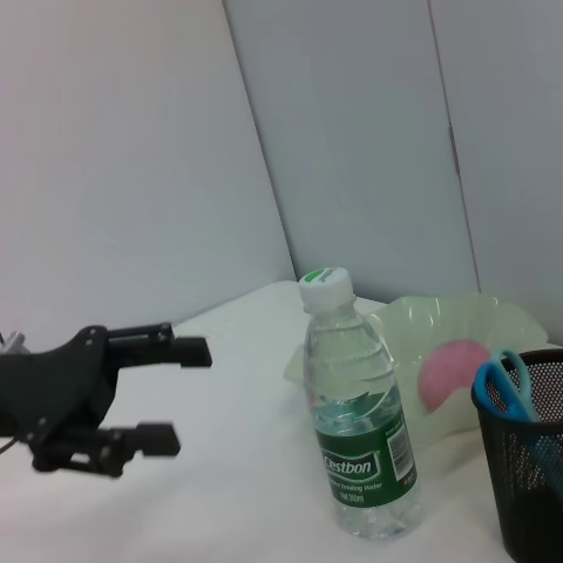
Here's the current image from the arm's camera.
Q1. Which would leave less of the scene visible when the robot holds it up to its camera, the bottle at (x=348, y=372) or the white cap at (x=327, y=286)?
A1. the bottle

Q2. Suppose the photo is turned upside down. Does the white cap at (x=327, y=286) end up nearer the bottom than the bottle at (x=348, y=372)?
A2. yes

